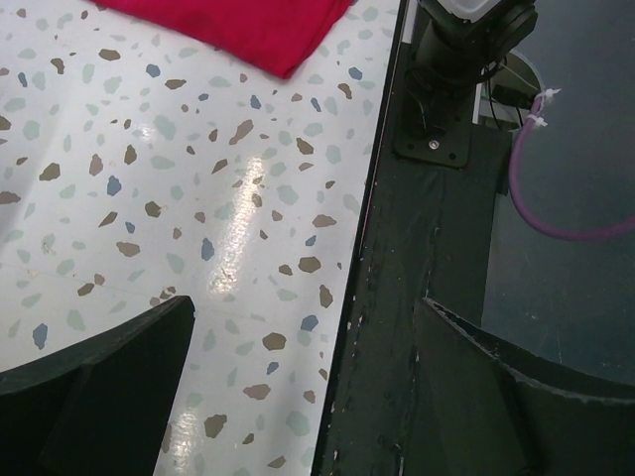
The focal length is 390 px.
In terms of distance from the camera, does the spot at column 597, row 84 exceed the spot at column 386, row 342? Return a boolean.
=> True
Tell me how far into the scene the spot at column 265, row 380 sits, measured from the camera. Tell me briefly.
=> 0.311 m from the camera.
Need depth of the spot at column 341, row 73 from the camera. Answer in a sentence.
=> The spot at column 341, row 73 sits about 0.383 m away.
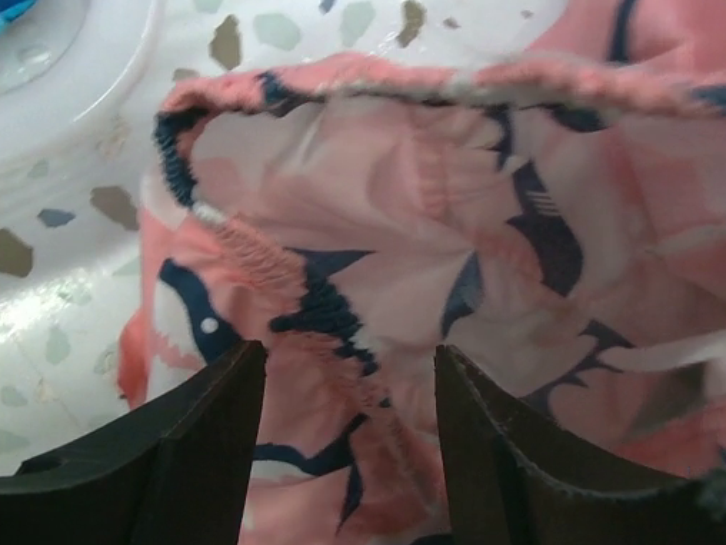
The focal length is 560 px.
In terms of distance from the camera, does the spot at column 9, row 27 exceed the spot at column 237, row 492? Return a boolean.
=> True
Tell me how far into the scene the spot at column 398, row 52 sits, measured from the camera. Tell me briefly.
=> 0.224 m from the camera.
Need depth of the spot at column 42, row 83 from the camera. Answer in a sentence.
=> The spot at column 42, row 83 sits about 0.107 m away.
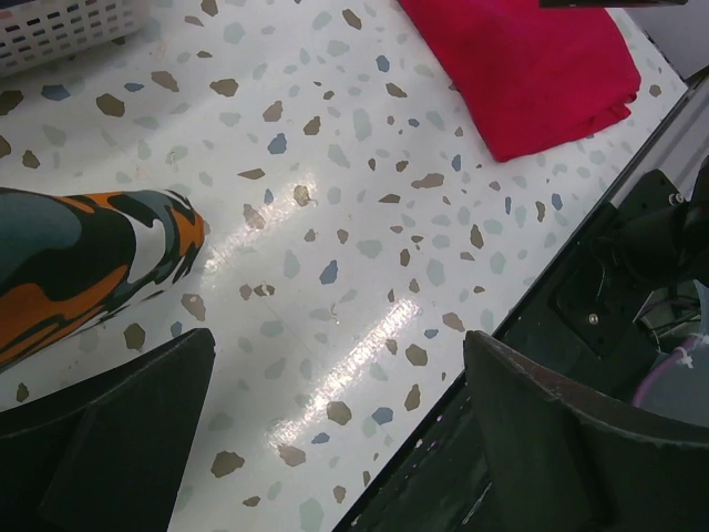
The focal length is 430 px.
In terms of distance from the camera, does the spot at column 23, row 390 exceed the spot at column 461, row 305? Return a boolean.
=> False
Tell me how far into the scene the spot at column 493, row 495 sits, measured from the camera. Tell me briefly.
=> 0.311 m from the camera.
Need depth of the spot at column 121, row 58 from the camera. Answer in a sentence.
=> The spot at column 121, row 58 sits about 0.296 m away.
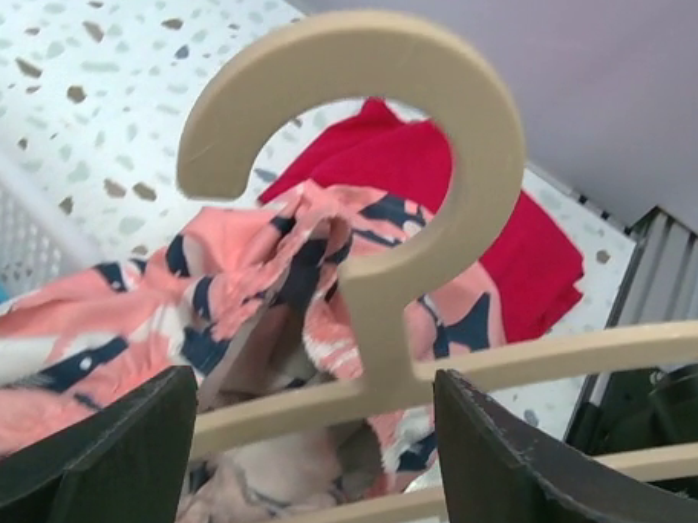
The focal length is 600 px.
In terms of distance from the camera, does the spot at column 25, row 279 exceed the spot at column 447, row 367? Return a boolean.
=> True
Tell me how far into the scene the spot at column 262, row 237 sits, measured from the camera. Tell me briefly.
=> 0.311 m from the camera.
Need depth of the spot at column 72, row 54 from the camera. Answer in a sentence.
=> The spot at column 72, row 54 sits about 0.526 m away.
